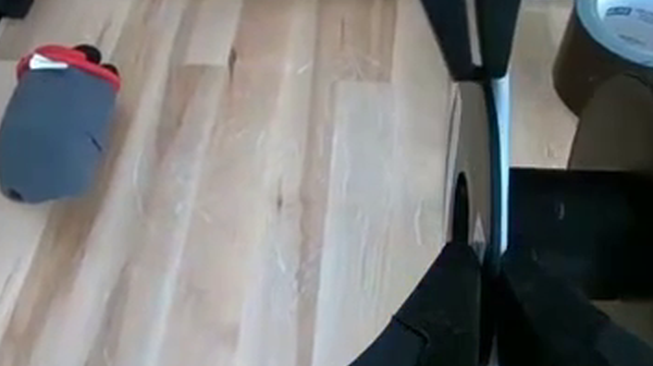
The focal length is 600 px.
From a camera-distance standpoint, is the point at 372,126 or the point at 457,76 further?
the point at 372,126

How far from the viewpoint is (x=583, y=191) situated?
0.376 feet

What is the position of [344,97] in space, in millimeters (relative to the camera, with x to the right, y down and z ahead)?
(16, -65, 456)

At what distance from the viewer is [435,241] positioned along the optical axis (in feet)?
1.26

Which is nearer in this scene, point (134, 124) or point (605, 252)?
point (605, 252)

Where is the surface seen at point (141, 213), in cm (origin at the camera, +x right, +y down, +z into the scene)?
(-11.7, 1.9, 41.4)

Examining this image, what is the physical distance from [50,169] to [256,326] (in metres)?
0.15

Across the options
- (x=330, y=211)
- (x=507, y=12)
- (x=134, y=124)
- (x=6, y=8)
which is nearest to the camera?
(x=507, y=12)

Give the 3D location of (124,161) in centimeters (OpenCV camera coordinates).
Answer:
(-13.5, -1.5, 43.8)

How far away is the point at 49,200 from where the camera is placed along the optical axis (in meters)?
0.42

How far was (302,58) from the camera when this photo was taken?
48.1 centimetres

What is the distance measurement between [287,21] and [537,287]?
45.3cm

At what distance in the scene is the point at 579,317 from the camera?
7.1 centimetres

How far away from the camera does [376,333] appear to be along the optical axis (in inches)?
14.02

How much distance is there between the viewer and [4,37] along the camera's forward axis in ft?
1.68

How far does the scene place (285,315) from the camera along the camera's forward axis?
0.37 m

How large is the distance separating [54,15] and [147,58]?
9.5 centimetres

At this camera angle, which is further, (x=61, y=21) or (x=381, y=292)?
(x=61, y=21)

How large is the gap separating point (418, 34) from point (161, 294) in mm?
279

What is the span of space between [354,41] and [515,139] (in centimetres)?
15.6

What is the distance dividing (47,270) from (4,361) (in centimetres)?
5.5

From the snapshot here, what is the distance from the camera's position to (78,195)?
0.40 m

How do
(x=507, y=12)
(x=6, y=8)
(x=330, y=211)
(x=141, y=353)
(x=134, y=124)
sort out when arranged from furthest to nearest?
(x=6, y=8)
(x=134, y=124)
(x=330, y=211)
(x=141, y=353)
(x=507, y=12)
